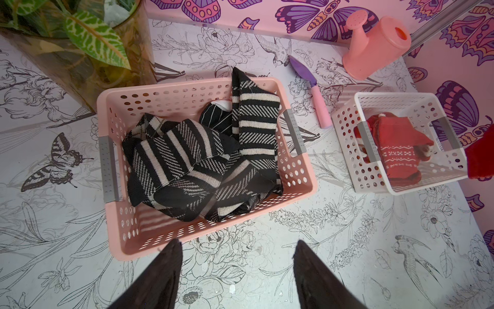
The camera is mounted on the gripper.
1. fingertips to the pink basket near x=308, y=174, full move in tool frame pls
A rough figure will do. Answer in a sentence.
In the end effector's own frame, reaching the pink basket near x=308, y=174 takes a move of 12 cm to the right, 7 cm down and 18 cm forward.
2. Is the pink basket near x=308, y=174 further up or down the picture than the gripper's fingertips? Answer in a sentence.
The pink basket near x=308, y=174 is further up in the picture.
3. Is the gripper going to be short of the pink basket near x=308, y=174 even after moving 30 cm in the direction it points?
No
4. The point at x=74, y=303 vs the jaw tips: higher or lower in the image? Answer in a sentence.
The point at x=74, y=303 is lower in the image.
